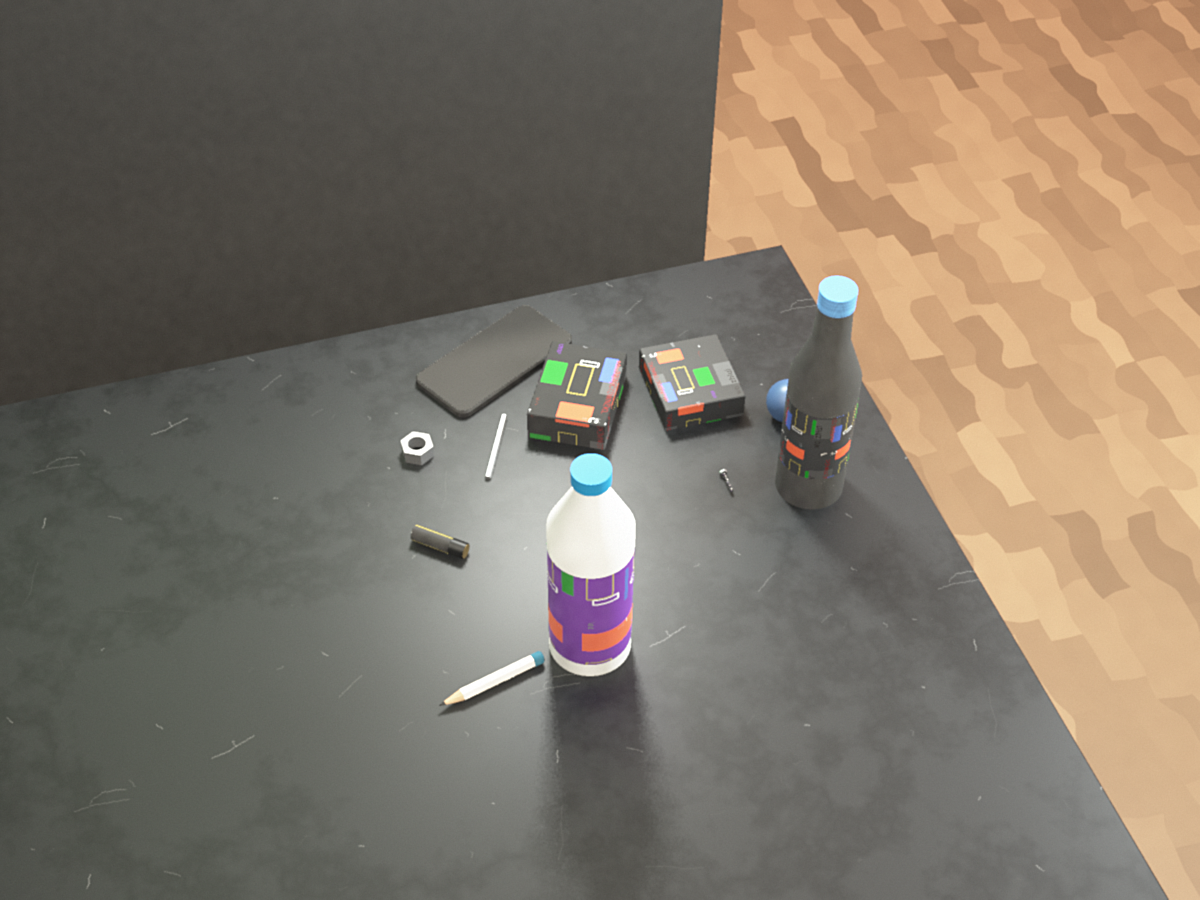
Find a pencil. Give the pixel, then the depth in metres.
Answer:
(496,678), 1.337 metres

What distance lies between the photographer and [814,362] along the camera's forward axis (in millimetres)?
1359

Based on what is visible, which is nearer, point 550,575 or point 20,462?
point 550,575

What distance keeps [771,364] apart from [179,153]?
62.5 cm

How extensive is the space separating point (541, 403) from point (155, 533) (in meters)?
0.354

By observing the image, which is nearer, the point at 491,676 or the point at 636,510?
the point at 491,676

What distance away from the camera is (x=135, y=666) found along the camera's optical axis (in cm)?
135.3

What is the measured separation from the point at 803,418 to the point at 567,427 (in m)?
0.226

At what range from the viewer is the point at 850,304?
1316mm

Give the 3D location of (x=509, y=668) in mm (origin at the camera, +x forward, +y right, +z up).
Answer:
(1343, -72, -174)

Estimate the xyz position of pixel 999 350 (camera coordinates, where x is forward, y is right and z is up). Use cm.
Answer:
(283.2, 67.1, 16.7)

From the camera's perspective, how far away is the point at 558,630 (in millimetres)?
1324

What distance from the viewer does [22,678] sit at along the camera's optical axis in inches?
52.92

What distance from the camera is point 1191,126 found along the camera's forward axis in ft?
10.680

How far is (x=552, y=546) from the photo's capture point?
4.117 feet

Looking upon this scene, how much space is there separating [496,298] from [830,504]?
618 millimetres

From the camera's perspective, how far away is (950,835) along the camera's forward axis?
4.123ft

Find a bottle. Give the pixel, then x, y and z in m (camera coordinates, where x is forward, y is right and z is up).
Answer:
(590,572), at (1.252, -0.007, -0.091)

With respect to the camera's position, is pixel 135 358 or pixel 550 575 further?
pixel 135 358
